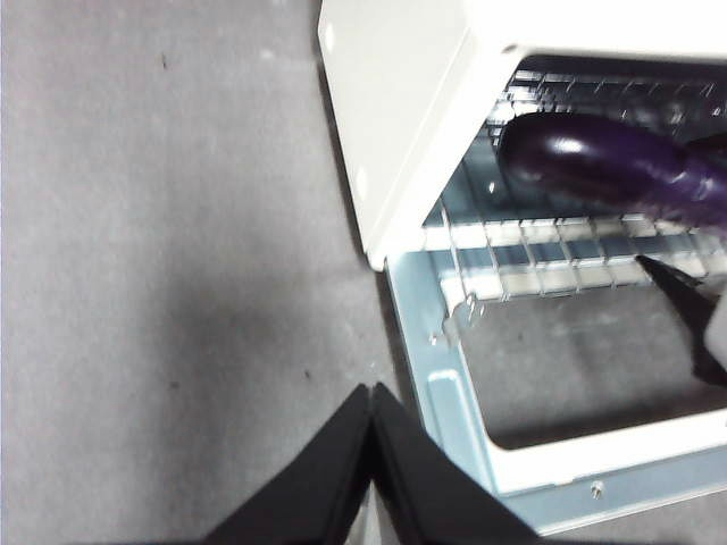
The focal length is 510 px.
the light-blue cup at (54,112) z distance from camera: not in this picture
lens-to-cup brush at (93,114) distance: cup brush not found
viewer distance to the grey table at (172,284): 31.3 cm
